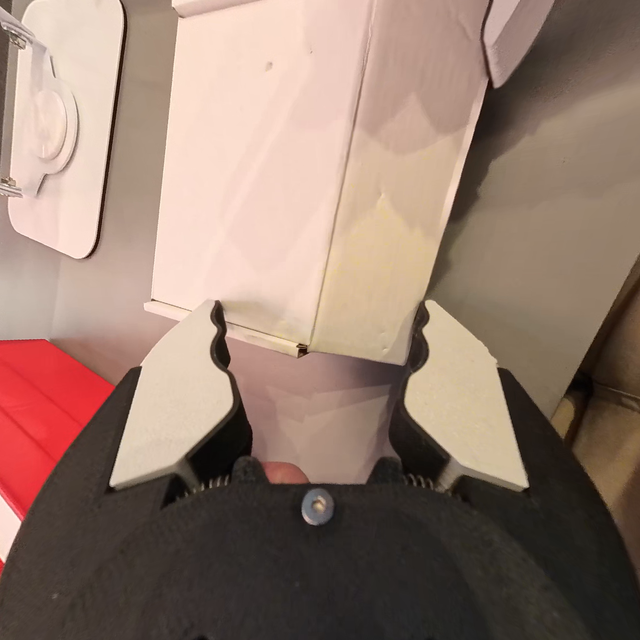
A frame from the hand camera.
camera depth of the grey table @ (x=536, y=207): 13 centimeters.
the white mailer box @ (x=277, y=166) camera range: 12 centimeters.
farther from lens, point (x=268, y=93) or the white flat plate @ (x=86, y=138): The white flat plate @ (x=86, y=138).
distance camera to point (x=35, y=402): 20 centimeters.
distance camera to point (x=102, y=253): 26 centimeters.
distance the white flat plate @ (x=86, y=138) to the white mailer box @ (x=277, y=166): 26 centimeters.
